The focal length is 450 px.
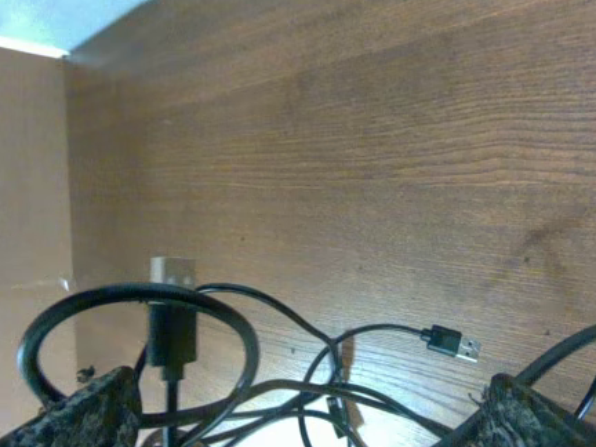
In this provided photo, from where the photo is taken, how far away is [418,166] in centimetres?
32.5

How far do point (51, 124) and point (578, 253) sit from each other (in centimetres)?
87.9

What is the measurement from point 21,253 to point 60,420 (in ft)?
2.860

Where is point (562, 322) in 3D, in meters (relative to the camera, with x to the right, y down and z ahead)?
(0.158, 0.059, 0.258)

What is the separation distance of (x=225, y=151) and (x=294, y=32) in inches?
5.84

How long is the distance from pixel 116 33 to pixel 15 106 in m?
0.266

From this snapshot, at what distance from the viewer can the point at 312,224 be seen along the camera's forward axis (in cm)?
40.5

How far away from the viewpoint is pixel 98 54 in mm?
735

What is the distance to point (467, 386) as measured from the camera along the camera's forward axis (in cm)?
30.4

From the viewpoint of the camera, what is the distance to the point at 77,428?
0.235ft

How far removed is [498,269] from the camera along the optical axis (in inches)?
11.20

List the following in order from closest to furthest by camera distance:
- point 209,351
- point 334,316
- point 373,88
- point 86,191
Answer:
point 373,88 < point 334,316 < point 209,351 < point 86,191

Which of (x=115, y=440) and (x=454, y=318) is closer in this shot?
(x=115, y=440)

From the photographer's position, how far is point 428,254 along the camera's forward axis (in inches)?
12.67

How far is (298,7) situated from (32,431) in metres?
0.410

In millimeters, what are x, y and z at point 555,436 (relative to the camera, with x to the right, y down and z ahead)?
(40, 33, 66)

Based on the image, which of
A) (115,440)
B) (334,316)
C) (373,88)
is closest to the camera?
(115,440)

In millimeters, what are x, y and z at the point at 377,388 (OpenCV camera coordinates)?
(65, 134, 359)

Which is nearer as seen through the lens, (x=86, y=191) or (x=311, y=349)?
(x=311, y=349)

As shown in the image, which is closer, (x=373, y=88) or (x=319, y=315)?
(x=373, y=88)

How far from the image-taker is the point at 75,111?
823 mm

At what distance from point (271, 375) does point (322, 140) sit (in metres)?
0.242

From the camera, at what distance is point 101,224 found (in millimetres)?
756
